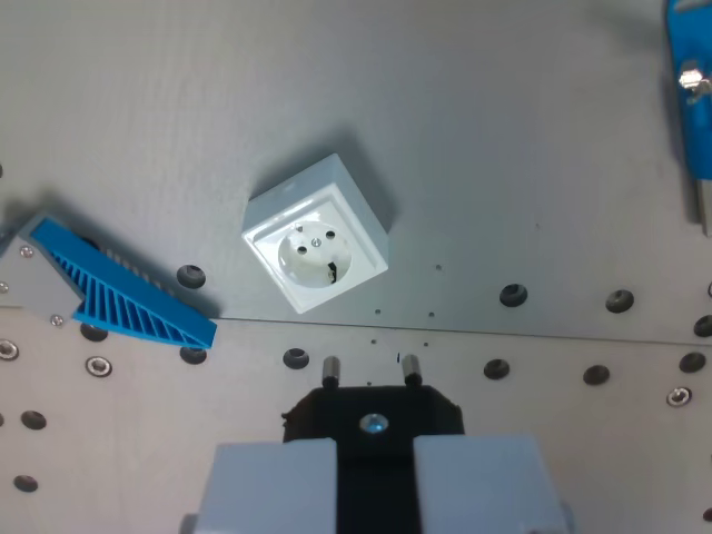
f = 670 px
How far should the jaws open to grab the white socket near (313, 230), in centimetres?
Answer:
Somewhere near 7.0 centimetres.
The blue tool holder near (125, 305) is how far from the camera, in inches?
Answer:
16.2 inches or so.
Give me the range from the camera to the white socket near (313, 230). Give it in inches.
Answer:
About 14.9 inches.
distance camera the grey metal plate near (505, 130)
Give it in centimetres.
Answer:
Roughly 38.8 centimetres from the viewpoint.
